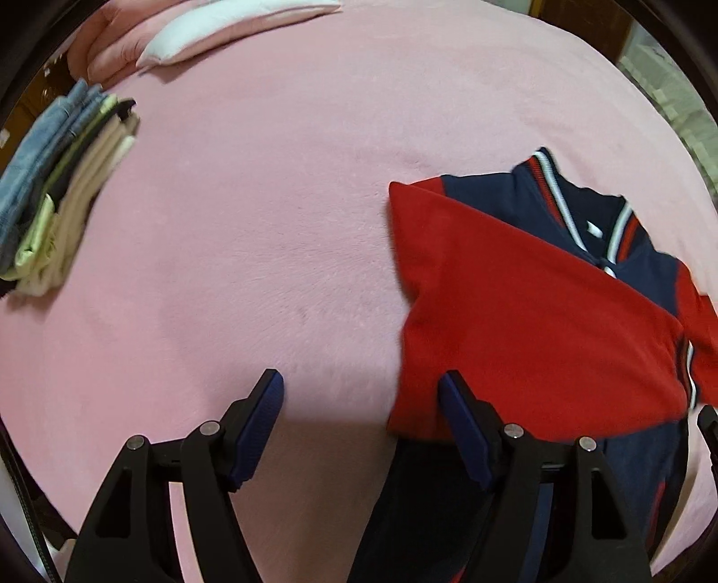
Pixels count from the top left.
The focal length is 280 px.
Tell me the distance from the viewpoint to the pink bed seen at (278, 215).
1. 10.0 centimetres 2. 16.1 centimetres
2. 16.1 centimetres
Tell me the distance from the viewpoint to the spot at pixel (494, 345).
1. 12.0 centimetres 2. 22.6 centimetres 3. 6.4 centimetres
1. 12.0 centimetres
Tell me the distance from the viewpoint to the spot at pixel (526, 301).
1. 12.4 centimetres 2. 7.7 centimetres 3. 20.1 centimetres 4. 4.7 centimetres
1. 12.4 centimetres
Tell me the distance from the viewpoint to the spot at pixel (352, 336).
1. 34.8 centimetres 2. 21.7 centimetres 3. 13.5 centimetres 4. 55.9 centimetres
3. 13.5 centimetres
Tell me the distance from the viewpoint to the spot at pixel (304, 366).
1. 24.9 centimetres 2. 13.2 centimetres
2. 13.2 centimetres
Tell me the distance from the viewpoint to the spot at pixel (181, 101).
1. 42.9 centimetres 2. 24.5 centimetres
2. 24.5 centimetres
